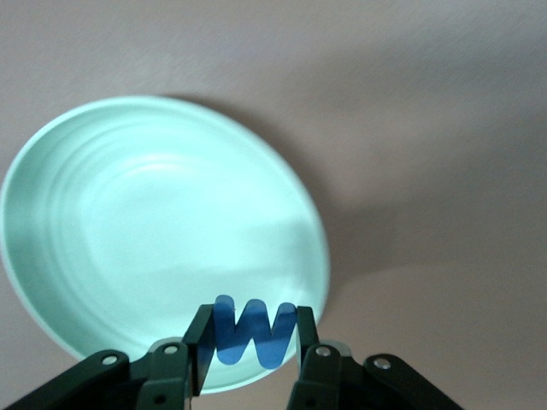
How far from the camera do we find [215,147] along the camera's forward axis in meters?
0.19

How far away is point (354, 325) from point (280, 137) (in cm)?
14.0

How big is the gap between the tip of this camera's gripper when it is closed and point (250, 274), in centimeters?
5.9

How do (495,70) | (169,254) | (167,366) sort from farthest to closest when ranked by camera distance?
1. (169,254)
2. (495,70)
3. (167,366)

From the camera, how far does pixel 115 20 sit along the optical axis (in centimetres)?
17.8

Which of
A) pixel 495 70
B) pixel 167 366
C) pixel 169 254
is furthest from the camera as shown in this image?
pixel 169 254

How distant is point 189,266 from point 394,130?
0.508 ft

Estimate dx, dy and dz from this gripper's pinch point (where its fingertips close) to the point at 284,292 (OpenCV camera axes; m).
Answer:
(0.016, -0.007, 0.054)

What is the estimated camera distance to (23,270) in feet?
0.70

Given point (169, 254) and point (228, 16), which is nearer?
point (228, 16)

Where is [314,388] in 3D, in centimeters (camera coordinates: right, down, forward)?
(1.0, 4.9, 9.0)

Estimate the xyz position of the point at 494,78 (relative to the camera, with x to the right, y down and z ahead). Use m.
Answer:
(0.115, -0.069, 0.173)

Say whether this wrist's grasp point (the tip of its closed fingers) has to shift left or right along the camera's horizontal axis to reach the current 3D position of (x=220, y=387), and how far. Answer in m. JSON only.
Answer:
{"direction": "left", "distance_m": 0.029}

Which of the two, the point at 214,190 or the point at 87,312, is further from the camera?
the point at 87,312

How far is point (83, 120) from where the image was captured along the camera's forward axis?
0.18 meters

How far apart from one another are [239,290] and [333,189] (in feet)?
0.31

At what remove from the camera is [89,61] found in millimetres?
186

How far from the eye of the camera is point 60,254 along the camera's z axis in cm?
22.4

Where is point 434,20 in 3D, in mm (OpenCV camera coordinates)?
(80, -95, 167)

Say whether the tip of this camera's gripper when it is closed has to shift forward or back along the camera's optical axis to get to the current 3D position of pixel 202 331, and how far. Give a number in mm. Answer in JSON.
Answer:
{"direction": "back", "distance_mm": 31}

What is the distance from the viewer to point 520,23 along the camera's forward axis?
0.16 meters

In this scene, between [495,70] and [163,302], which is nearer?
[495,70]

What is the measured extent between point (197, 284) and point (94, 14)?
0.17 m

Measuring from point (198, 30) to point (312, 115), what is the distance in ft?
0.25

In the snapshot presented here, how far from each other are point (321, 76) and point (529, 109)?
11.4cm

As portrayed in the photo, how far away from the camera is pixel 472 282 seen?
0.706ft

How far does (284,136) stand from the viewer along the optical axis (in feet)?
0.63
